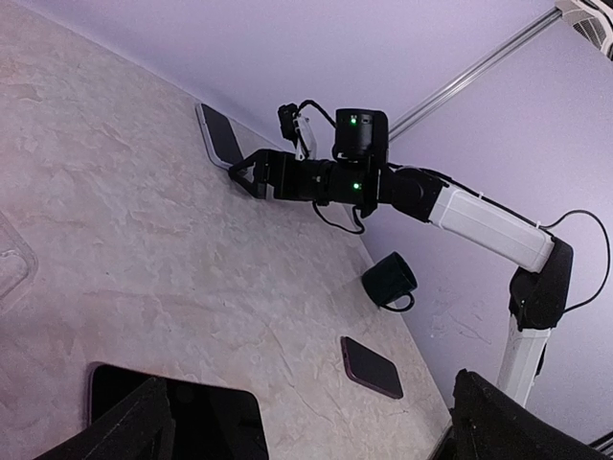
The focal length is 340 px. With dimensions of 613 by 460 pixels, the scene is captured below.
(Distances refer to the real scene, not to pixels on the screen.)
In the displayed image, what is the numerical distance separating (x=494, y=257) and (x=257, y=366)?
66.5cm

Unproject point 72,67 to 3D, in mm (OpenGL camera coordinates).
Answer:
(-295, 204, -318)

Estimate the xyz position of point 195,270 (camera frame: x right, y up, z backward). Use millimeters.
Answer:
(-111, -40, -324)

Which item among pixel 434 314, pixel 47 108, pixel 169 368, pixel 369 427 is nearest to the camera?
pixel 169 368

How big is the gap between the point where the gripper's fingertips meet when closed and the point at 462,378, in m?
0.047

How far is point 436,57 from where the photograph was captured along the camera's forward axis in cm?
75.8

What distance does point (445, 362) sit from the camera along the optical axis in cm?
74.9

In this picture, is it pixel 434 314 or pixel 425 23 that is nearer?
pixel 425 23

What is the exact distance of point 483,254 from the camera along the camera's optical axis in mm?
755

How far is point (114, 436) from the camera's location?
6.1 centimetres

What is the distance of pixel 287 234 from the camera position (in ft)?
1.779

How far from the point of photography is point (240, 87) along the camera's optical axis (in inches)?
24.76

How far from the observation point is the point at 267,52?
582 mm

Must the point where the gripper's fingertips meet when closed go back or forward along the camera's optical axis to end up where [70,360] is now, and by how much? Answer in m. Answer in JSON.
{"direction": "forward", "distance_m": 0.075}

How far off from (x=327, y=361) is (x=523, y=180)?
2.217ft

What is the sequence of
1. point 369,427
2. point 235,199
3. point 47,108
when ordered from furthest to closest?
point 235,199, point 369,427, point 47,108

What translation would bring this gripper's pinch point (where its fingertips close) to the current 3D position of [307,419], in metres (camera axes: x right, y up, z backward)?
(-0.001, -0.145, -0.220)

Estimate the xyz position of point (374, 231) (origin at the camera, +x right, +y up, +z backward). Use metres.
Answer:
(0.187, -0.002, -0.930)

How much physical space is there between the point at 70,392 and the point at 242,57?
1.949 ft

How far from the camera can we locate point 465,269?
0.772 metres

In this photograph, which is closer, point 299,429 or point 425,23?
point 299,429

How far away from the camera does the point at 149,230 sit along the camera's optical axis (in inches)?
11.92

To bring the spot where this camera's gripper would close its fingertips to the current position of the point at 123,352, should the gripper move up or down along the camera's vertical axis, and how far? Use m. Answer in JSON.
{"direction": "down", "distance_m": 0.036}

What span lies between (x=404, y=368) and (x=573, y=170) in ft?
2.086

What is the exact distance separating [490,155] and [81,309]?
0.907 metres

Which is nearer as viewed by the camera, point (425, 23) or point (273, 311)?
point (273, 311)

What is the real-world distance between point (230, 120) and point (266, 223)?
0.862 ft
